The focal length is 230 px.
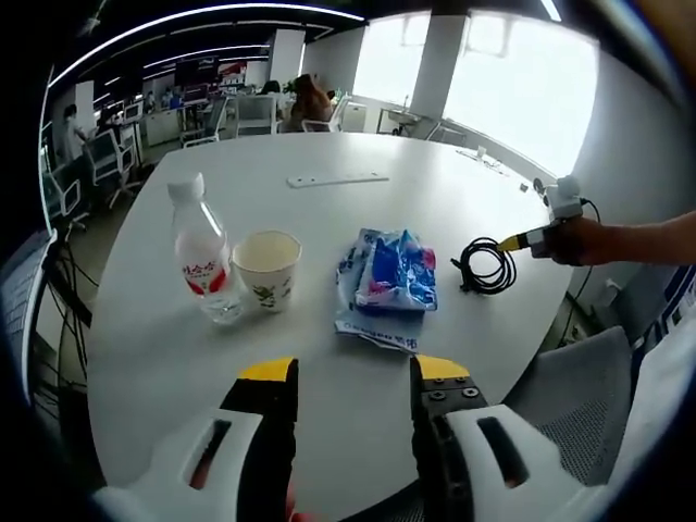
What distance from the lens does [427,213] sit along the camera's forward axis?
51.5 cm

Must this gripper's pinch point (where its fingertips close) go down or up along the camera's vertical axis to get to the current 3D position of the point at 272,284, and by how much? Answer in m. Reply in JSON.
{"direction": "up", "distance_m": 0.025}

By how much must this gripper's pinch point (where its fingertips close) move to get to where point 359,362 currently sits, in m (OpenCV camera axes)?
(0.008, 0.063, 0.110)

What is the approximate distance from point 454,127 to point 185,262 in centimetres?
306.7

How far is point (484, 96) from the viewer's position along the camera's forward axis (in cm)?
187.7

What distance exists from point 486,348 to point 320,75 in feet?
20.231

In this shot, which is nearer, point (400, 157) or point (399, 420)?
point (399, 420)

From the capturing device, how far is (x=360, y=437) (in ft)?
0.561

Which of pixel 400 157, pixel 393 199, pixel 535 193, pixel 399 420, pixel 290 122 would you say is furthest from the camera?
pixel 290 122

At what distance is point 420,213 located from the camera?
0.506 meters

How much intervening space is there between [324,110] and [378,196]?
2.165 m

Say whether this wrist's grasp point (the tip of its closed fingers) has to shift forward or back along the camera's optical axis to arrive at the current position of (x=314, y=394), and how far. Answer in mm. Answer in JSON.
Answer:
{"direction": "forward", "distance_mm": 75}

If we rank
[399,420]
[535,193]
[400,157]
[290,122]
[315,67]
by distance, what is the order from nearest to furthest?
[399,420], [400,157], [535,193], [290,122], [315,67]

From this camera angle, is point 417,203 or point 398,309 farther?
point 417,203

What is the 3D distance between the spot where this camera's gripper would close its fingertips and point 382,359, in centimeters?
13.6

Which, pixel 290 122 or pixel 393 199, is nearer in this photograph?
pixel 393 199

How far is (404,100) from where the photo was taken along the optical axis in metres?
2.917

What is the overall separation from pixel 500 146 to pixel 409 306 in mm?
2677

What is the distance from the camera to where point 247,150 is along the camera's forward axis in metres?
0.691

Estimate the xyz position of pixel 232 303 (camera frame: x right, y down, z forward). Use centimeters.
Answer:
(-13.4, 4.9, 22.3)

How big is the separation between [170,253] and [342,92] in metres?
4.090

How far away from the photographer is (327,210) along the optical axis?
17.79 inches

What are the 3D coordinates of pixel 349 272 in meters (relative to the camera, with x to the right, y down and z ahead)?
(-0.007, 0.018, 0.324)

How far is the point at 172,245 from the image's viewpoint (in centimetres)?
30.7

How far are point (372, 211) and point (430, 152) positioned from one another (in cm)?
81.8

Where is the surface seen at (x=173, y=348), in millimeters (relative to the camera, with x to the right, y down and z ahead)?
(-213, 105, 191)

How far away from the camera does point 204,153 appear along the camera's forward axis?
0.652 m
